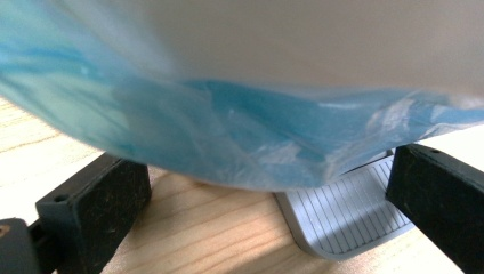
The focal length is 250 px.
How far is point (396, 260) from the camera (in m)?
0.10
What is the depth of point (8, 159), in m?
0.10
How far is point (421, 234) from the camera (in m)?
0.10
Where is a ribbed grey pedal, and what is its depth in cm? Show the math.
Position in the image: (347, 210)
Endpoints: (291, 233), (386, 200)
Size in the image = sqrt((386 - 291)^2 + (233 - 200)^2) = 101 px
Physical size: about 3.7 cm
Distance = focal length * physical size / size in the image = 250 * 3.7 / 101 = 9.2 cm
